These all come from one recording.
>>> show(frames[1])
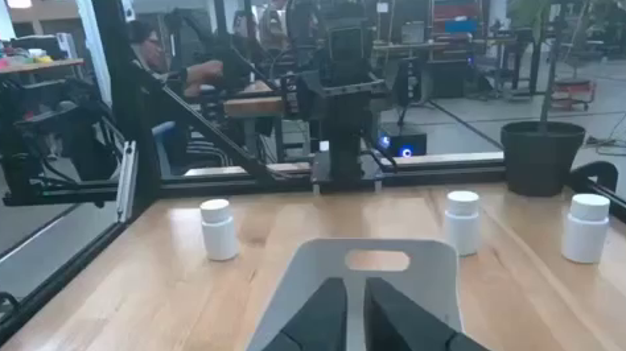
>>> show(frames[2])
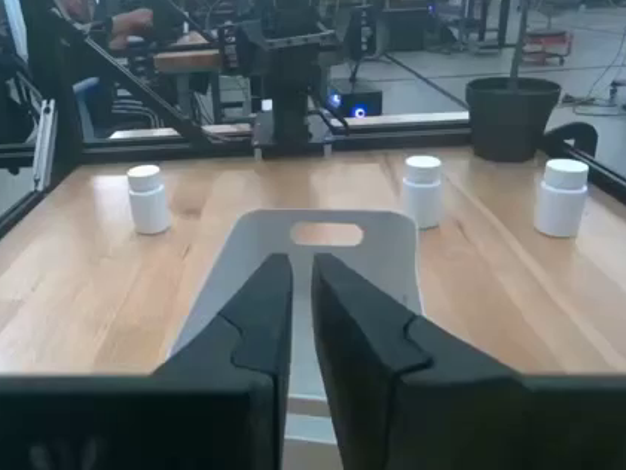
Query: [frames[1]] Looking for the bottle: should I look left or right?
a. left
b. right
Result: a
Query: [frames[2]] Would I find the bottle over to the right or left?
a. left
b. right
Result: a
